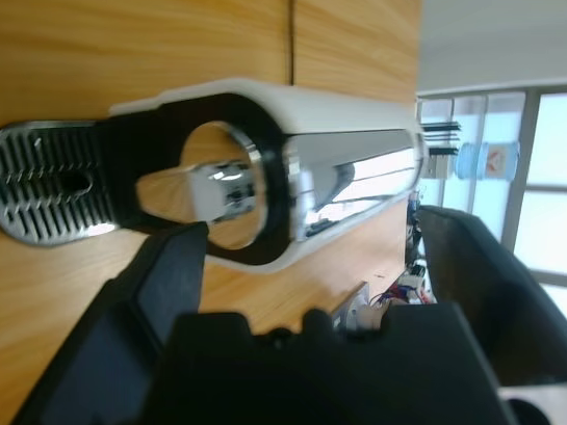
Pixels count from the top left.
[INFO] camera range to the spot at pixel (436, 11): 76.9 in
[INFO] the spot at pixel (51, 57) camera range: 9.5 in
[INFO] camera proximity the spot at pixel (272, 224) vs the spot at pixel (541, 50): the spot at pixel (272, 224)
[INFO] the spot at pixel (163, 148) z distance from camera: 8.2 in
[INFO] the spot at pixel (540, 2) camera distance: 59.7 in
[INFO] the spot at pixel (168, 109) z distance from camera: 7.8 in
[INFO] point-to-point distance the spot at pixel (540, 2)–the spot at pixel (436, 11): 23.0 in
